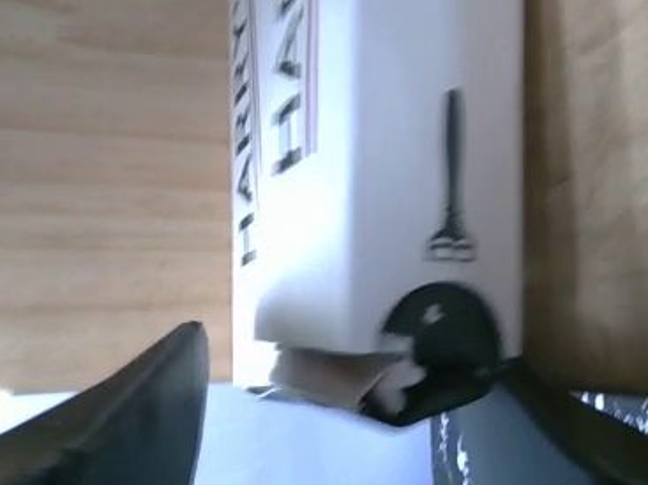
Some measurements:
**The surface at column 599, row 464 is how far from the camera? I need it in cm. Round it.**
In this image, the depth of the surface at column 599, row 464 is roughly 8 centimetres.

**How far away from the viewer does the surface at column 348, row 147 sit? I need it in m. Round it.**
The surface at column 348, row 147 appears at a camera distance of 0.11 metres.

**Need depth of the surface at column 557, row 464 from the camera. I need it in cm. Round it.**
In camera coordinates, the surface at column 557, row 464 has a depth of 8 centimetres.

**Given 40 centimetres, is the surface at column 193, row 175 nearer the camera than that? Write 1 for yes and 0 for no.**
1

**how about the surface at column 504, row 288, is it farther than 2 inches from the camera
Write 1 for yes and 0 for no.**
1

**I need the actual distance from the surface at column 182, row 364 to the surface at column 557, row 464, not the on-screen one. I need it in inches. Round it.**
Measured in 3D, the distance from the surface at column 182, row 364 to the surface at column 557, row 464 is 3 inches.

